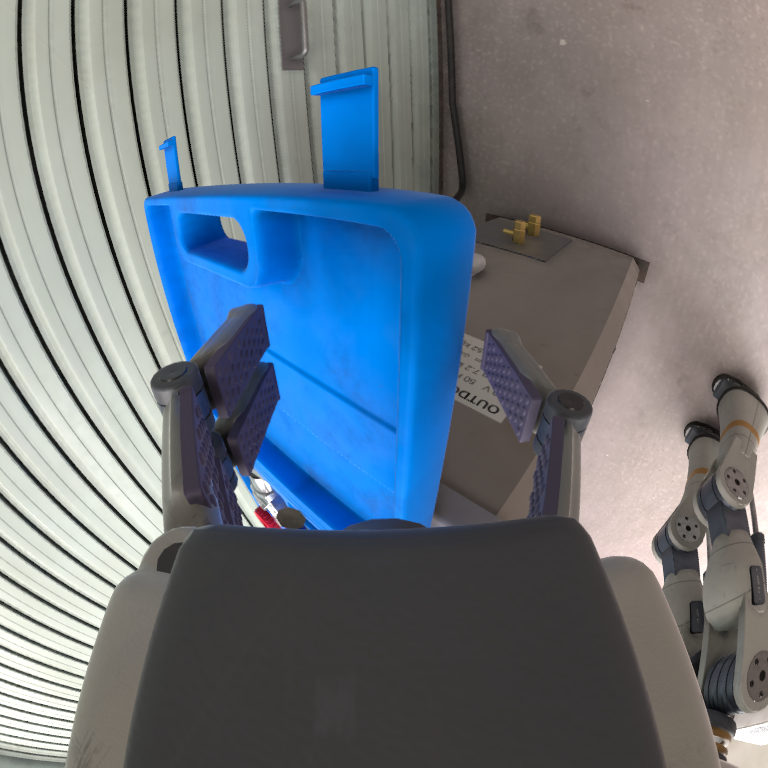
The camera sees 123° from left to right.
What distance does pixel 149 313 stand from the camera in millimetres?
497

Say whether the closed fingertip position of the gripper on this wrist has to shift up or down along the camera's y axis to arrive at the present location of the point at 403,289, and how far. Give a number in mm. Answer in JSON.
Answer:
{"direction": "up", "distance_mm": 21}

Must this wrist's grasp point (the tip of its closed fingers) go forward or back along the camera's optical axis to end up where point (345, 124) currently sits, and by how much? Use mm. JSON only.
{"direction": "back", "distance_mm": 29}

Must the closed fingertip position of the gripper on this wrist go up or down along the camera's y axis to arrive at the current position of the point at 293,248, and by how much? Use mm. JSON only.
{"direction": "up", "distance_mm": 57}

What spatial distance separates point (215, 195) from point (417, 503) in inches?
7.55

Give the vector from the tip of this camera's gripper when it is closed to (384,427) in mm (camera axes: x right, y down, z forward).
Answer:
(2, 29, 48)

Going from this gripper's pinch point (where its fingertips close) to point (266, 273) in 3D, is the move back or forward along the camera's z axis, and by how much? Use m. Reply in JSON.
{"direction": "forward", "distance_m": 0.024}

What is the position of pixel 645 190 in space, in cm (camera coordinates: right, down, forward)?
(58.5, -43.3, 56.5)

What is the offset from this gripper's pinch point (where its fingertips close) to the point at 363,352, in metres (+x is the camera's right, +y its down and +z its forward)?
(-0.007, -0.008, 0.033)

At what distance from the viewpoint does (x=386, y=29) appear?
20.76 inches

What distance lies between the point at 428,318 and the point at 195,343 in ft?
1.06

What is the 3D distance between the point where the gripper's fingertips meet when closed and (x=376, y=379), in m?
0.04

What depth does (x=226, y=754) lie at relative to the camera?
1.0 cm

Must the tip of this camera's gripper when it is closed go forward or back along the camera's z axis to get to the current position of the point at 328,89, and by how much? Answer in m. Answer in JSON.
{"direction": "back", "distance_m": 0.038}

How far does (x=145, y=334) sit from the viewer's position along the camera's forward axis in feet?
1.69

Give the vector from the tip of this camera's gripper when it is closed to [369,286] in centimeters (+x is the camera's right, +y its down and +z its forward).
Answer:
(-0.4, -3.3, 1.0)

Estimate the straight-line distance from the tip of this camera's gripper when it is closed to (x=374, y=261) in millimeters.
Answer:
41

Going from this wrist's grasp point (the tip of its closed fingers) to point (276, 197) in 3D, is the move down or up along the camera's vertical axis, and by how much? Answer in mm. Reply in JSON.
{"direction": "up", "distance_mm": 65}

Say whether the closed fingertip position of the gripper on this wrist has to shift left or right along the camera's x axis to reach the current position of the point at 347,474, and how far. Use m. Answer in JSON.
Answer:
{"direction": "left", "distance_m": 0.024}

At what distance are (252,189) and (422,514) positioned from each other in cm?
19.5
